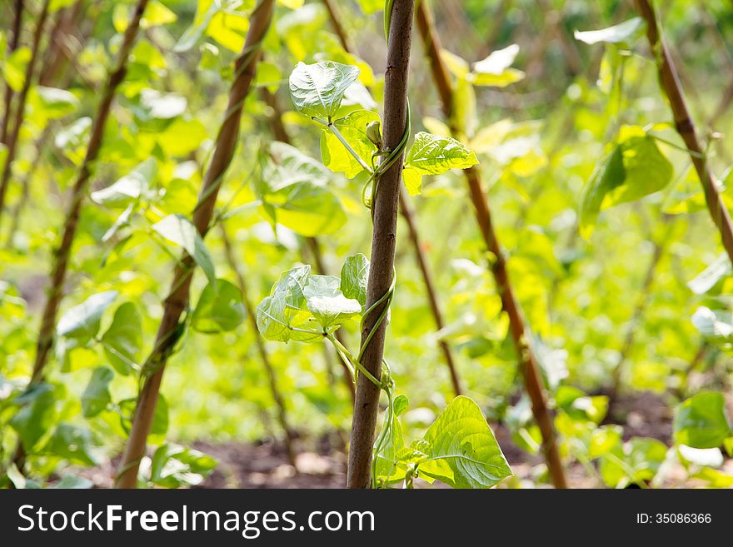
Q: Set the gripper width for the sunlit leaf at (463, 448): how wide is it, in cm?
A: roughly 7 cm
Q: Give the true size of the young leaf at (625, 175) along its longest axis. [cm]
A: Somewhere around 12 cm.
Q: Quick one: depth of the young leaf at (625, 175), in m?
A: About 1.11 m.
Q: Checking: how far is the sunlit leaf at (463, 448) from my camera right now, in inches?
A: 36 in from the camera.
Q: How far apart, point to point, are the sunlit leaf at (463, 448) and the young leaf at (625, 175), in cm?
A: Just about 38 cm.
